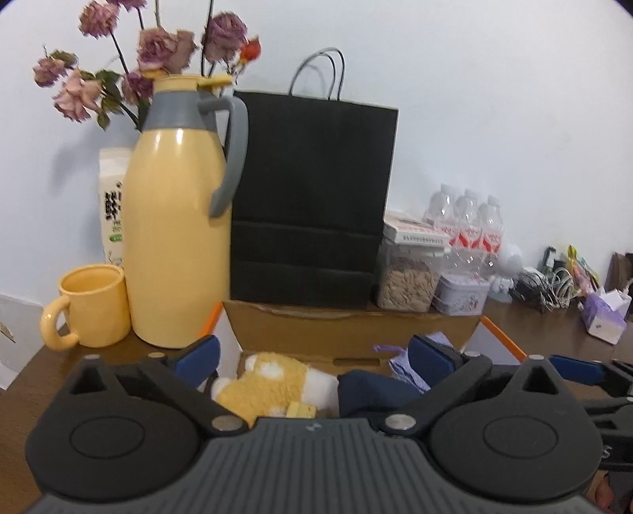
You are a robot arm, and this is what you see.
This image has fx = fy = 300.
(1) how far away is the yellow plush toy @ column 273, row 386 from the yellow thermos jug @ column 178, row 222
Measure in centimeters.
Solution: 18.7 centimeters
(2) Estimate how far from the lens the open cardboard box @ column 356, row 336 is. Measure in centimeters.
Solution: 33.2 centimeters
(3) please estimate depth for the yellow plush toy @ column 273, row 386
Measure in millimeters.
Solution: 209 millimeters
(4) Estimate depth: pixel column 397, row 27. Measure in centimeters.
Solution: 43.3 centimeters
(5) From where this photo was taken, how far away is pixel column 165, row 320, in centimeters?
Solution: 30.5 centimeters
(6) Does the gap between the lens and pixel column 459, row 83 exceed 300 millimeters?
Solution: Yes
